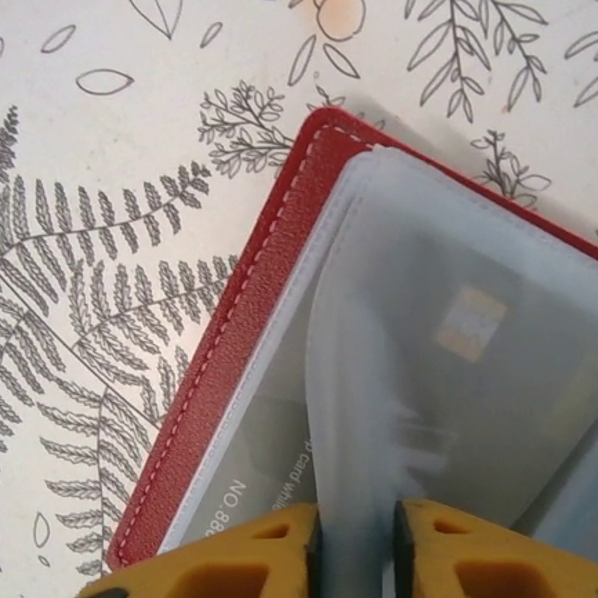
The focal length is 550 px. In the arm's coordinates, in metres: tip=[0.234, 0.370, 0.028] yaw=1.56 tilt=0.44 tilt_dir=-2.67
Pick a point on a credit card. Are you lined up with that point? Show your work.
Credit card: at (508, 374)
Where the gripper would land: (361, 528)
Offset right in the picture ≈ 0.025 m
Offset up in the picture ≈ 0.026 m
Picture right, in the arm's axes = (cos(yaw), sin(yaw)) = (cos(1.56), sin(1.56)) = (0.011, 1.000)
Picture up, in the arm's axes = (-sin(yaw), cos(yaw)) = (-1.000, 0.011)
Move = offset right × picture right + offset up × picture up = 0.025 × (0.011, 1.000) + 0.026 × (-1.000, 0.011) = (-0.026, 0.025) m
New position = tip + move = (0.234, 0.370) + (-0.026, 0.025) = (0.208, 0.395) m
Length of the move = √((-0.026)² + 0.025²) = 0.036 m
Lined up (within 0.02 m)? 0.036 ≥ 0.02, so no
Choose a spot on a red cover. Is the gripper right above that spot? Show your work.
Red cover: at (234, 347)
Where the gripper would land: (361, 528)
Offset right in the picture ≈ -0.028 m
Offset up in the picture ≈ 0.030 m
Picture right, in the arm's axes = (cos(yaw), sin(yaw)) = (cos(1.56), sin(1.56)) = (0.011, 1.000)
Picture up, in the arm's axes = (-sin(yaw), cos(yaw)) = (-1.000, 0.011)
Move = offset right × picture right + offset up × picture up = -0.028 × (0.011, 1.000) + 0.030 × (-1.000, 0.011) = (-0.030, -0.028) m
New position = tip + move = (0.234, 0.370) + (-0.030, -0.028) = (0.204, 0.342) m
Length of the move = √((-0.030)² + (-0.028)²) = 0.041 m
Lined up (within 0.02 m)? 0.041 ≥ 0.02, so no
